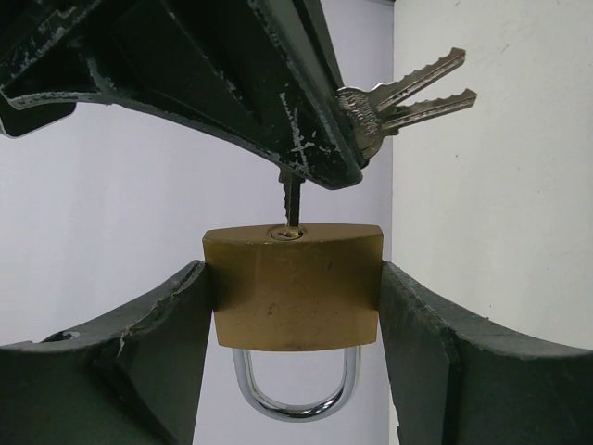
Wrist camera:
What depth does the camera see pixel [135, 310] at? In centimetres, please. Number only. 9.3
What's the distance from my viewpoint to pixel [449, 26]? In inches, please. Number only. 20.9
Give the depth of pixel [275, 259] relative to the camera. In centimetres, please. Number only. 13.1
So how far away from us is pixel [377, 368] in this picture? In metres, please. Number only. 0.654
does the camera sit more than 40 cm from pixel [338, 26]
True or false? true
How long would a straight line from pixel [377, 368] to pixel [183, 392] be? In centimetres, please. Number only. 61.5
